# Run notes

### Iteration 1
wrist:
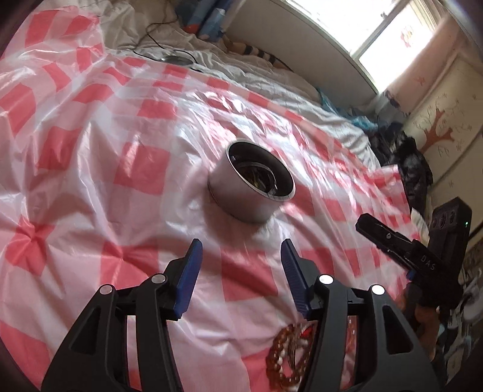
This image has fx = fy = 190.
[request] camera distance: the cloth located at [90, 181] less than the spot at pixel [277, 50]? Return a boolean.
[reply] True
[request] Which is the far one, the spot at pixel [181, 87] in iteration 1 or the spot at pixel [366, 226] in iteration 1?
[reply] The spot at pixel [181, 87] in iteration 1
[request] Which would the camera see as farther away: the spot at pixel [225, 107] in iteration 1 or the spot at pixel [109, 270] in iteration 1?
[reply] The spot at pixel [225, 107] in iteration 1

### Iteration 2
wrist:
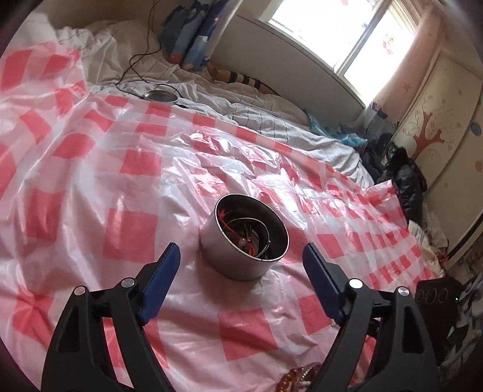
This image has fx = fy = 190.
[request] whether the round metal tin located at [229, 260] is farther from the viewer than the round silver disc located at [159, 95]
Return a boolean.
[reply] False
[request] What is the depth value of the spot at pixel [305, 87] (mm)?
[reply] 946 mm
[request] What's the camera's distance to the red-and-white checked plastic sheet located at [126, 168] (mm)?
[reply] 208 mm
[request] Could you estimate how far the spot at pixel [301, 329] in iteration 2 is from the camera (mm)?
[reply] 170 mm
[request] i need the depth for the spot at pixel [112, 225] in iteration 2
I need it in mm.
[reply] 151 mm
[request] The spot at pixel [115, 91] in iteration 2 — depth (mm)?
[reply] 352 mm
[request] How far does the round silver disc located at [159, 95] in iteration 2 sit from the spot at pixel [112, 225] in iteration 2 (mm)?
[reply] 430 mm
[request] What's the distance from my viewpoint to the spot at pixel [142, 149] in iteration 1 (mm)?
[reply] 179 mm
